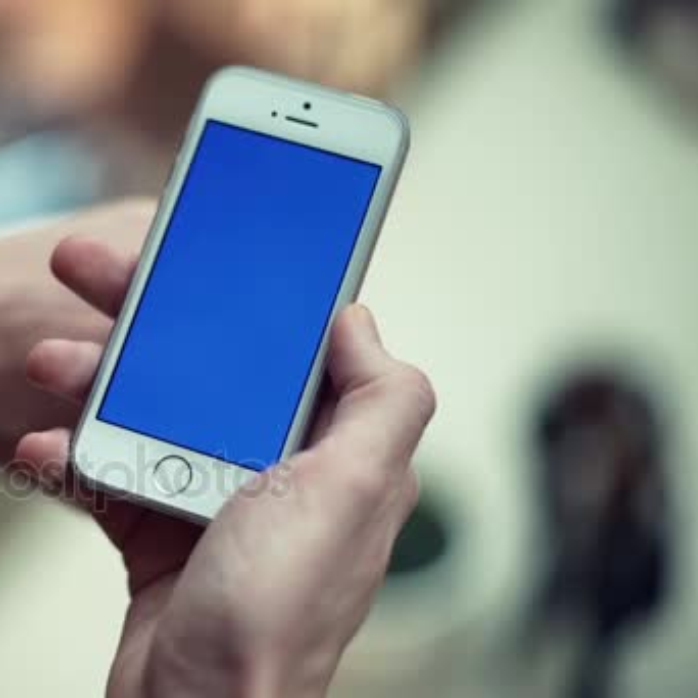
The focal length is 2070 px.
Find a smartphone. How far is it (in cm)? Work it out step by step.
Location: (239, 288)
Edge pixels: (145, 505), (325, 88)
Span in pixels = √((325 - 145)² + (505 - 88)²) = 454 px
True span ≈ 12.3 cm
Distance = focal length × true span / span in pixels = 2070 × 12.3 / 454 = 56.1 cm
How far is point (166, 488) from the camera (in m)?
0.543
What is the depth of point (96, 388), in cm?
56.2
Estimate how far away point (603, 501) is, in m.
0.852
